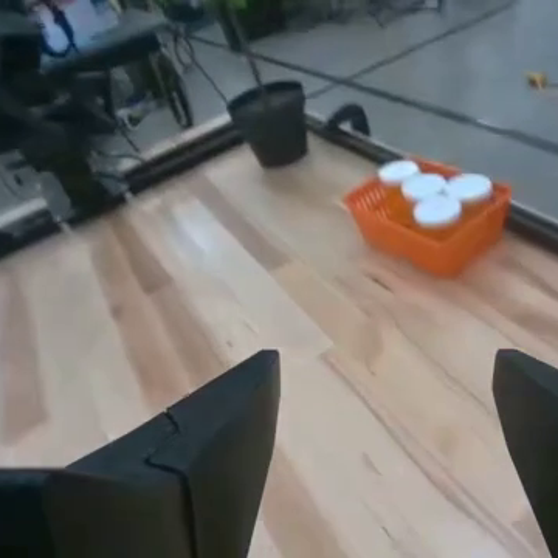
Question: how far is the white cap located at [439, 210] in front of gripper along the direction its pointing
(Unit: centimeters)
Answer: 37.8cm along the approach axis.

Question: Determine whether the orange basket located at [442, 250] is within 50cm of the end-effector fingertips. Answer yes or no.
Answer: yes

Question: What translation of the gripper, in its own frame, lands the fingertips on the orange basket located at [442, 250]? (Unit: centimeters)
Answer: Shift 8.4cm right, 8.1cm down and 35.2cm forward.

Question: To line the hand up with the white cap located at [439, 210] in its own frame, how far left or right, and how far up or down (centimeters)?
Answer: The gripper should go 8.4cm right and 4.9cm down.

